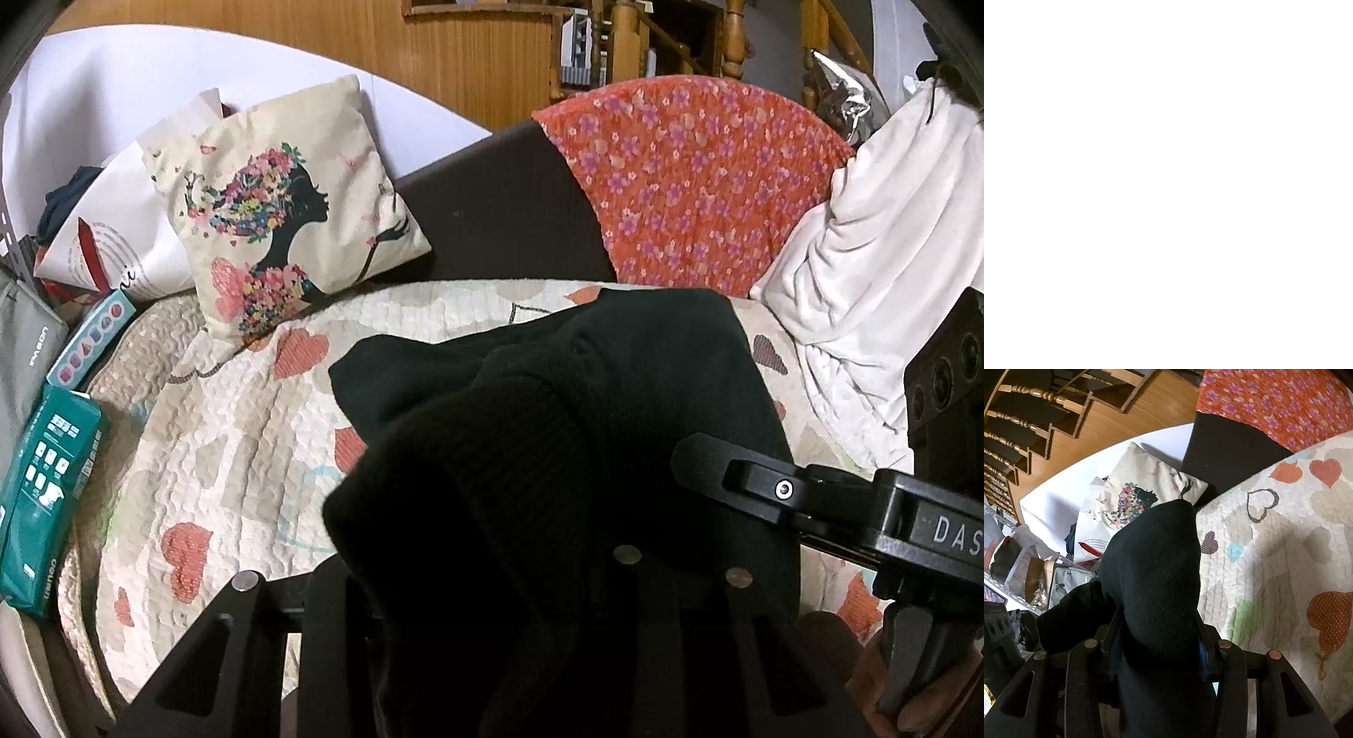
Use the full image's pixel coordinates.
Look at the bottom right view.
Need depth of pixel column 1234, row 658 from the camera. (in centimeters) It's 6.5 centimeters away.
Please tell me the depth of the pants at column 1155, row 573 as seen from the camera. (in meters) 0.098 meters or so.
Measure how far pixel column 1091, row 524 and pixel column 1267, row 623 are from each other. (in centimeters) ~75.2 centimeters
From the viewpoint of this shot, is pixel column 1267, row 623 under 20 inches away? Yes
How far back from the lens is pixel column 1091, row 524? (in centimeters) Looks like 72.8 centimeters.
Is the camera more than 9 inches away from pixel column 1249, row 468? Yes
